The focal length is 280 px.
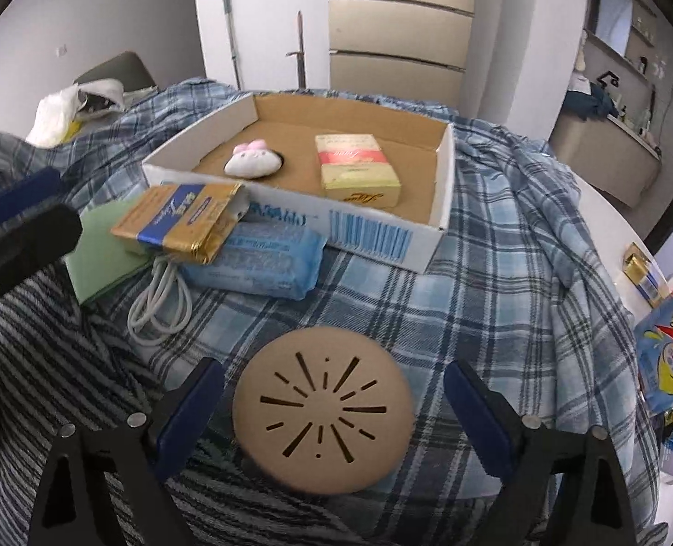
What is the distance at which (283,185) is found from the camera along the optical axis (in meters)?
0.23

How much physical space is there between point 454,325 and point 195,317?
0.504 ft

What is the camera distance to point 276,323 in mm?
151

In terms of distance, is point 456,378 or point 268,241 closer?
point 456,378

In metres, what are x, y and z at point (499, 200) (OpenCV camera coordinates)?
(0.150, -0.067, 0.223)

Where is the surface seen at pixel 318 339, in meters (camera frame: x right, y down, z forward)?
(-0.008, 0.031, 0.129)

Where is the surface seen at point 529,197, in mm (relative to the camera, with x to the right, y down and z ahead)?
(178, -71, 210)

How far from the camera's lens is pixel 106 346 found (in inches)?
4.47

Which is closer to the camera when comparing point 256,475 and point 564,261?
point 256,475

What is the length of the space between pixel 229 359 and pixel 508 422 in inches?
5.12

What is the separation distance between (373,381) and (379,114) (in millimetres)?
266

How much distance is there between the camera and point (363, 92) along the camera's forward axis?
0.96 meters

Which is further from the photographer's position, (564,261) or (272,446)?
(564,261)

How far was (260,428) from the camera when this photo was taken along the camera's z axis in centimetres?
10.3

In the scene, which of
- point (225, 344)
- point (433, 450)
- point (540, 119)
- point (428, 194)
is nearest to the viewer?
point (433, 450)

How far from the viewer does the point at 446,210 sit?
0.15m

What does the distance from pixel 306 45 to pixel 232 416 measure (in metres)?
1.71

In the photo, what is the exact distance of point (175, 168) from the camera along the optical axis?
22.3 centimetres

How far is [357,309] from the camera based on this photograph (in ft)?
0.52

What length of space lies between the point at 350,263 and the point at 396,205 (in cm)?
7.1

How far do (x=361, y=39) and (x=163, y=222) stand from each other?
107.2 cm

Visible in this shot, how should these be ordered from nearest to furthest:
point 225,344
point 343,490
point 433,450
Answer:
point 343,490 → point 433,450 → point 225,344

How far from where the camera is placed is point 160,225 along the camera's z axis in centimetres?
14.1
